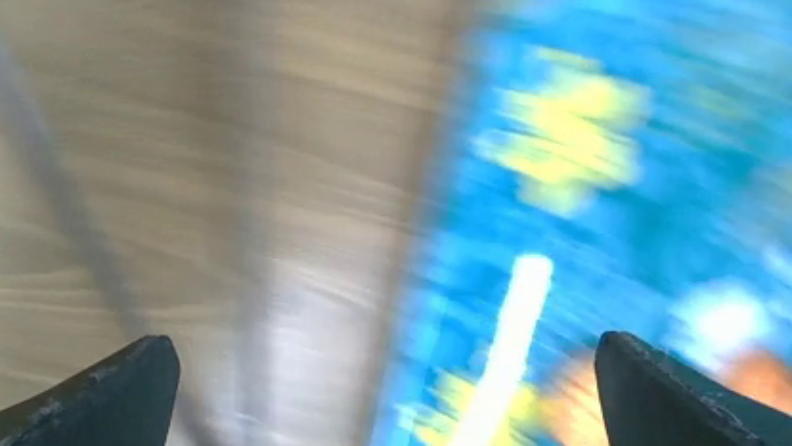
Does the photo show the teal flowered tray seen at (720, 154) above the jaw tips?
yes
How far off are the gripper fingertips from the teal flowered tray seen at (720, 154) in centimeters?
approximately 24.0 cm
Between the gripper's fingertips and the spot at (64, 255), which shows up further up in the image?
the spot at (64, 255)
